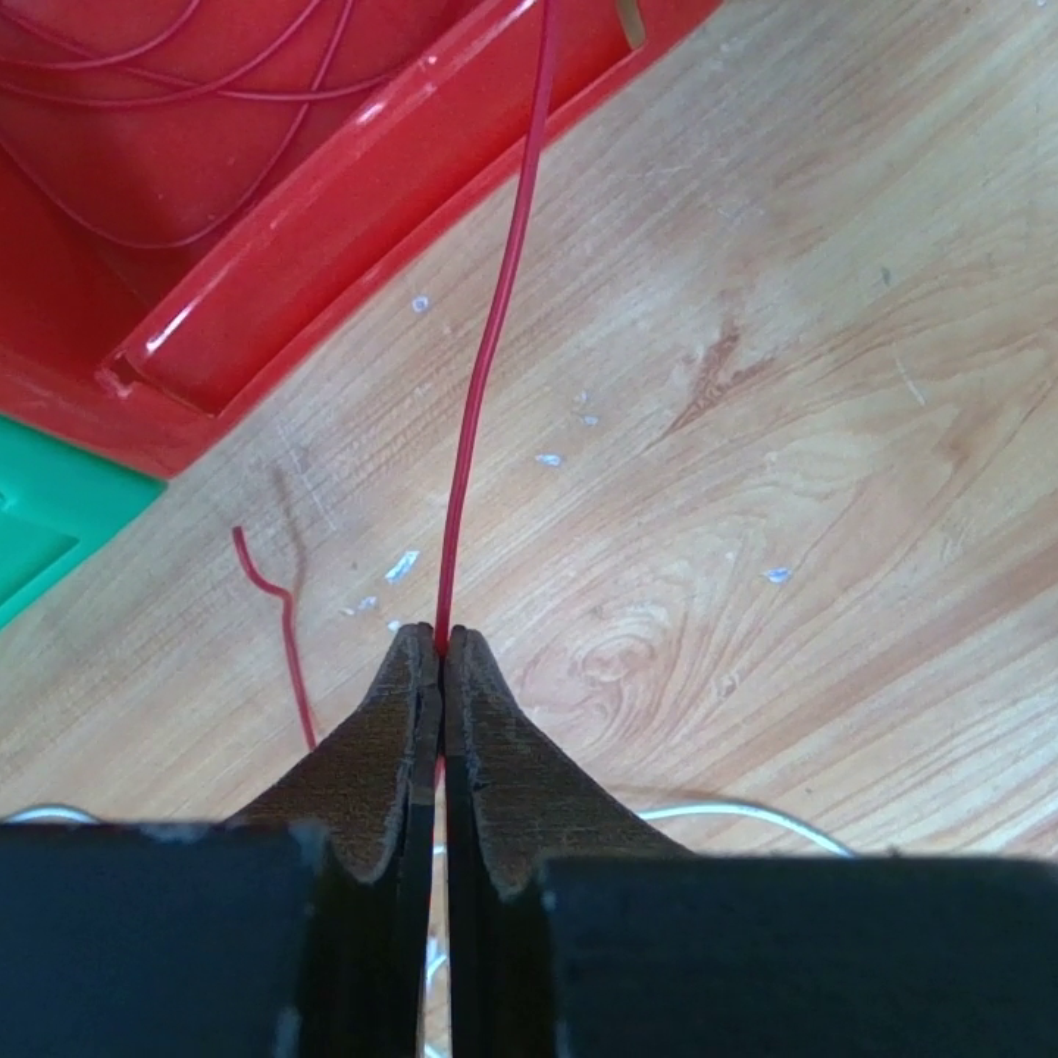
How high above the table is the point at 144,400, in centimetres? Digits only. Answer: 4.6
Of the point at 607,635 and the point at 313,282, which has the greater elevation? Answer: point at 313,282
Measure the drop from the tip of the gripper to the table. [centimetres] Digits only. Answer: 5.4
